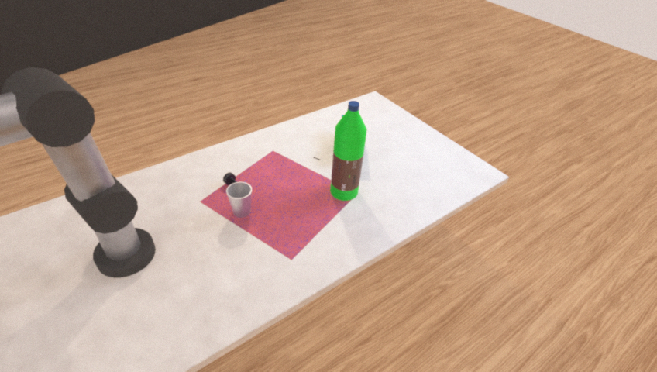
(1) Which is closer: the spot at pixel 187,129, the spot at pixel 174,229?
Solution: The spot at pixel 187,129 and the spot at pixel 174,229 differ in depth, and the closer of them is the spot at pixel 174,229.
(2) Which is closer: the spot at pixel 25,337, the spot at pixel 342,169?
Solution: The spot at pixel 25,337 and the spot at pixel 342,169 differ in depth, and the closer of them is the spot at pixel 25,337.
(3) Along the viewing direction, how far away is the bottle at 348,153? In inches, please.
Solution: From where the picture was taken, the bottle at 348,153 is about 42.9 inches away.
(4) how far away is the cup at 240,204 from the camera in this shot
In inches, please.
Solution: The range from the camera to the cup at 240,204 is 42.8 inches.
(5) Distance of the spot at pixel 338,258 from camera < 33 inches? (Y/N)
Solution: N
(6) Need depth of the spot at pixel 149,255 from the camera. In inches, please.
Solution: The spot at pixel 149,255 lies at roughly 38.9 inches from the camera.
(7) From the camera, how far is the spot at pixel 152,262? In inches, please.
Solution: As far as I can tell, the spot at pixel 152,262 is 39.5 inches from the camera.
